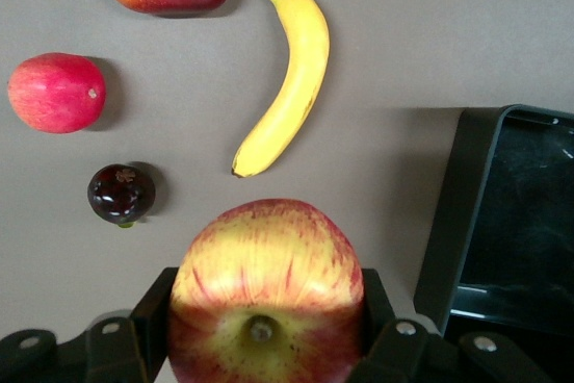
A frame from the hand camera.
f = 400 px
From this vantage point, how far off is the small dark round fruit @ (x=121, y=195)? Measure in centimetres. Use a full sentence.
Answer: Seen from the camera, the small dark round fruit @ (x=121, y=195) lies at a depth of 37.9 centimetres.
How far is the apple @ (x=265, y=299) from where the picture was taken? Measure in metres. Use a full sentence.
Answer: The camera sees the apple @ (x=265, y=299) at a depth of 0.115 metres.
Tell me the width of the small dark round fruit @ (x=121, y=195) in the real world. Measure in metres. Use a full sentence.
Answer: A grasp on the small dark round fruit @ (x=121, y=195) requires a jaw opening of about 0.061 metres.
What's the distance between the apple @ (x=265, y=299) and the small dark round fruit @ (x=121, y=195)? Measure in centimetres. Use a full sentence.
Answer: The straight-line distance between the apple @ (x=265, y=299) and the small dark round fruit @ (x=121, y=195) is 30.7 centimetres.
